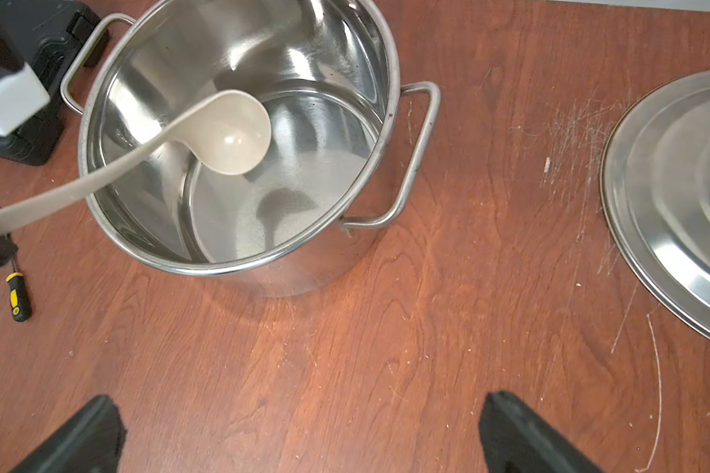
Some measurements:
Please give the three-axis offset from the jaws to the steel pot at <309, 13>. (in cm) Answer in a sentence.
Move the gripper 0.1cm to the right, 7.4cm up and 33.9cm forward.
